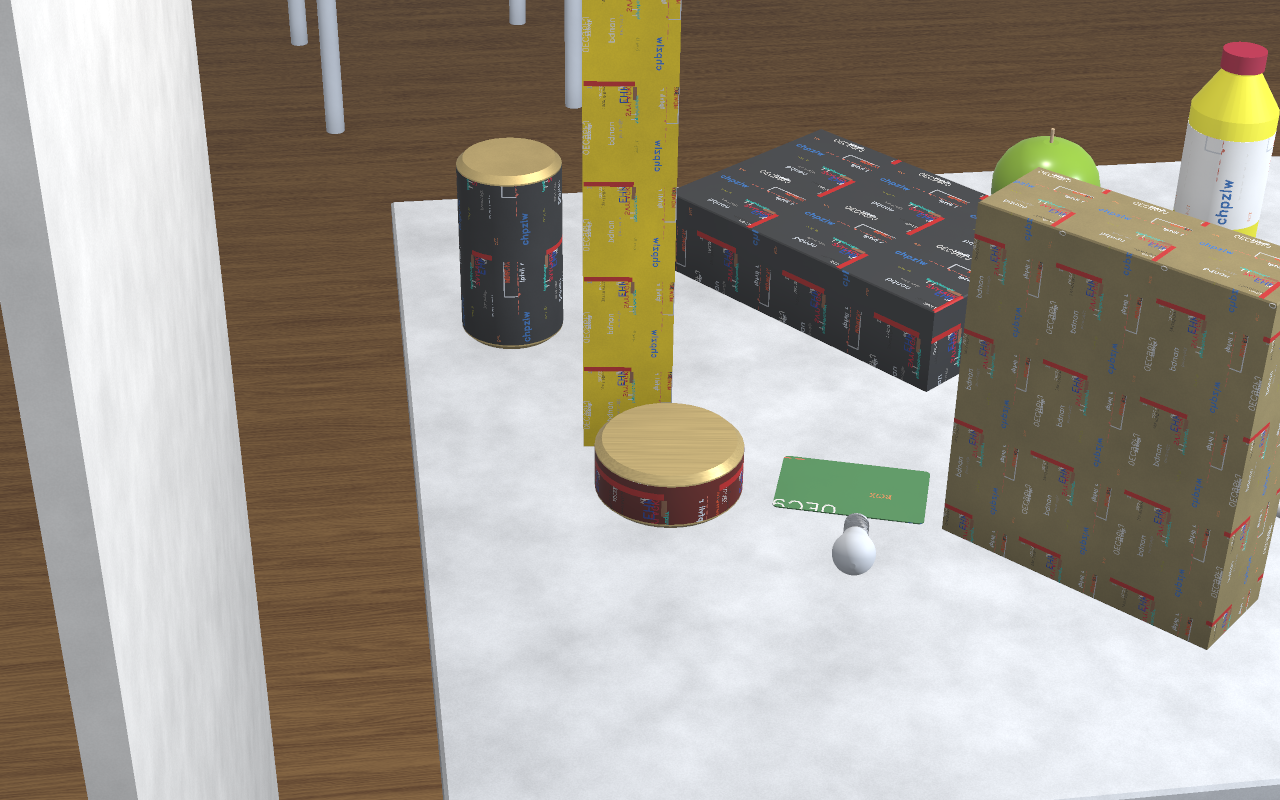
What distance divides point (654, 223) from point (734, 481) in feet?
0.495

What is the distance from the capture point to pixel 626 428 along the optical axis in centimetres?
113.3

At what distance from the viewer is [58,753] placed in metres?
1.840

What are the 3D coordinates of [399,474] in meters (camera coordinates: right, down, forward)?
(-0.272, 0.084, 2.245)

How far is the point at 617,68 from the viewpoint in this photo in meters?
1.056

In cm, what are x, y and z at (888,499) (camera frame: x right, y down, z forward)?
(14.2, 5.7, 113.6)

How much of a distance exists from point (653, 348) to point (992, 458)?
0.207 metres

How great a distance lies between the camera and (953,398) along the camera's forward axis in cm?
123.3

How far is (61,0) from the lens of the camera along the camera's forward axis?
76.3 cm

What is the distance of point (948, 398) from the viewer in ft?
4.047

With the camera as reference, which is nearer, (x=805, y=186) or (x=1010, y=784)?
(x=1010, y=784)

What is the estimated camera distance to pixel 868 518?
112.1cm

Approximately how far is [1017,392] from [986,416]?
27 mm

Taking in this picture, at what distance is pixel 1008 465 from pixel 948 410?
0.534ft

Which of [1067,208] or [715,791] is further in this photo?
[1067,208]

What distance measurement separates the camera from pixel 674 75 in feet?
3.472

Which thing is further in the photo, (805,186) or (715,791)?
(805,186)
